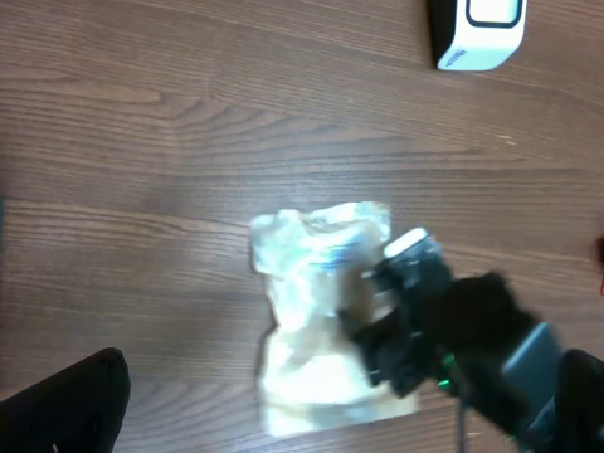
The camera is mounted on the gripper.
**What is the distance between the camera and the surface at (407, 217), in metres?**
0.469 m, roughly.

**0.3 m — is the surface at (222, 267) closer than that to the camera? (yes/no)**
No

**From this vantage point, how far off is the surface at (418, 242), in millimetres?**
It's 325 mm away.

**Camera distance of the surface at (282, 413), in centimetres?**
I'd estimate 42.7 cm.

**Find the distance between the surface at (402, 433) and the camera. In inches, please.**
It's about 17.7 in away.

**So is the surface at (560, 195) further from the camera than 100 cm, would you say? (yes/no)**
No

